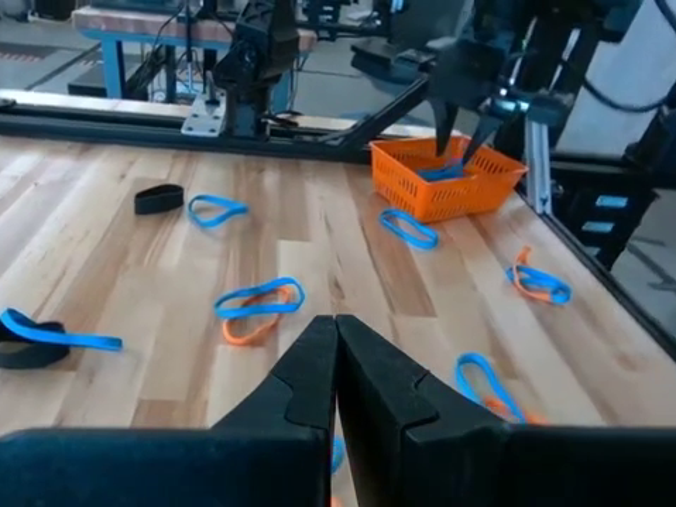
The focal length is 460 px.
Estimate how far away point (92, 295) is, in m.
0.35
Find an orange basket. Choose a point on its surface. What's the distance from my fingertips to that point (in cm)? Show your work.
Where the fingertips would meet: pixel (338, 338), depth ~ 11.0 cm
Orange basket: pixel (473, 192), depth ~ 50.2 cm
Forward = object depth - fingertip depth = 50.2 - 11.0 = 39.2 cm
Right of the fingertips ~ 18.5 cm
Down from the fingertips ~ -9.1 cm
Distance = sqrt(forward**2 + right**2 + down**2) = sqrt(39.2**2 + 18.5**2 + (-9.1)**2) = 44.3 cm
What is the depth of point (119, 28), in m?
1.46
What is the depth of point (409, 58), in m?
0.48
